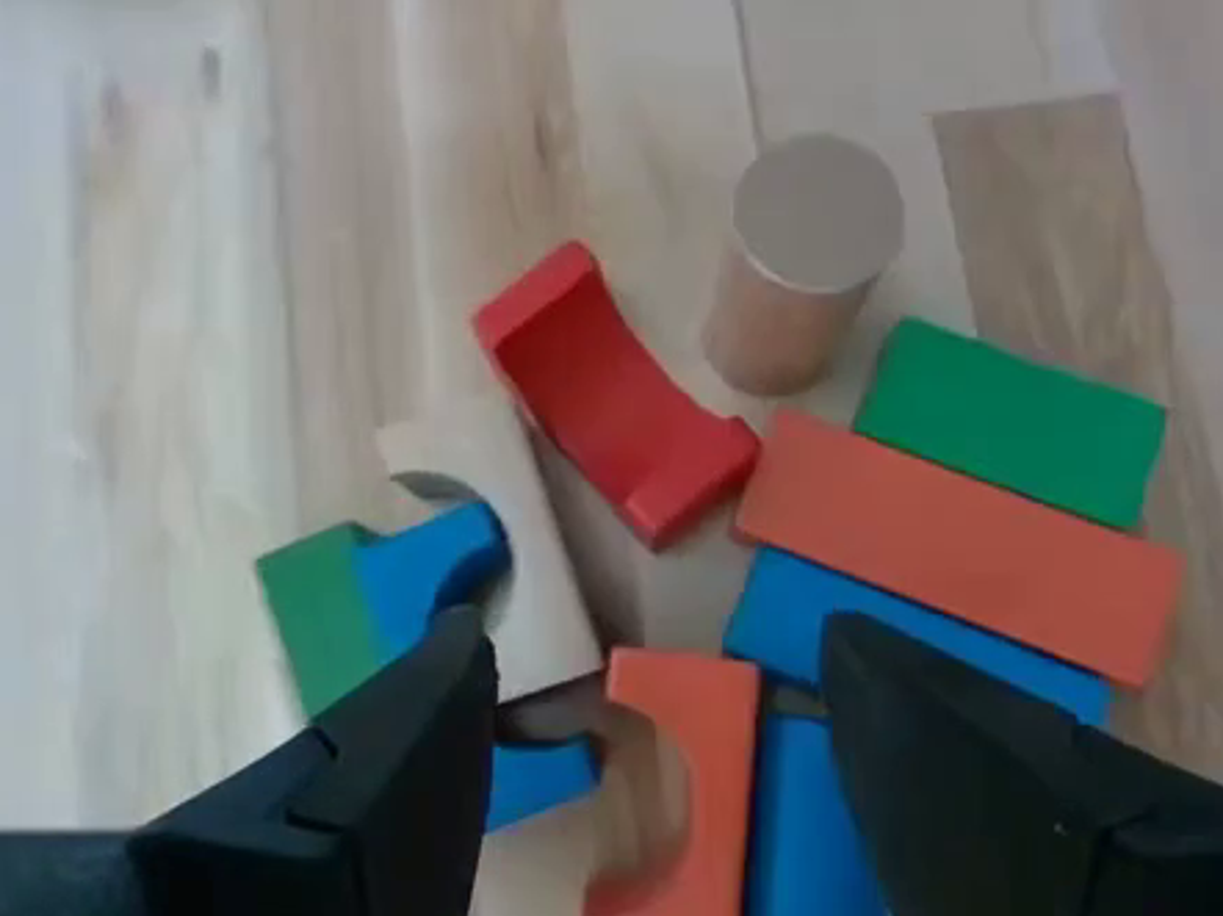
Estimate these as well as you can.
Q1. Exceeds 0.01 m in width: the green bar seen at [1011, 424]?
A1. Yes

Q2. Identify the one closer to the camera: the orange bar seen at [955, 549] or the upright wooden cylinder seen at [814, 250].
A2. The upright wooden cylinder

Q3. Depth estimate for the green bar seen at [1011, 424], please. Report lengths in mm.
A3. Roughly 193 mm

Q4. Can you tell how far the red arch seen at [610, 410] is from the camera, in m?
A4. Roughly 0.201 m

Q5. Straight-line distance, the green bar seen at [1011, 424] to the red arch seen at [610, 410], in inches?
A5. Roughly 3.4 in

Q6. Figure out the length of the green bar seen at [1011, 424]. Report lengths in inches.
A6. Roughly 2.4 in

